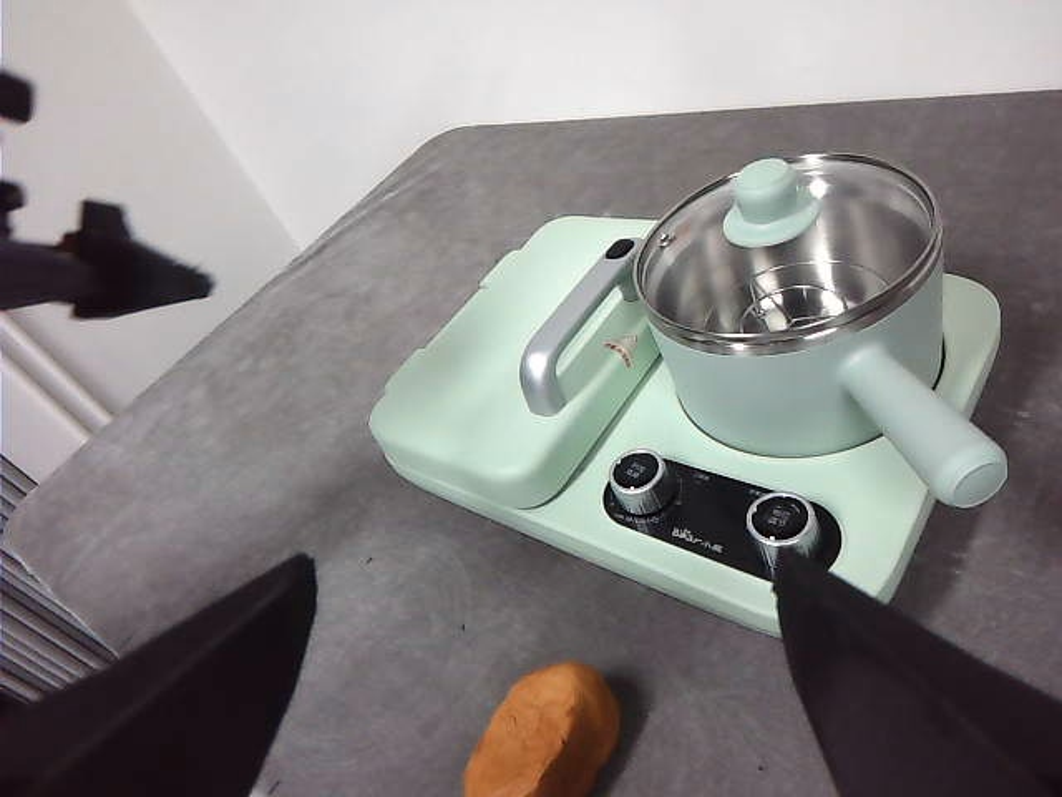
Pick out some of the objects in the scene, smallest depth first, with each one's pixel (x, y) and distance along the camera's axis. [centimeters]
1. light green electric cooker: [789, 356]; 35.5 cm
2. orange-brown potato: [553, 731]; 36.4 cm
3. glass pot lid: [775, 254]; 39.0 cm
4. light green cooking pot: [794, 308]; 39.4 cm

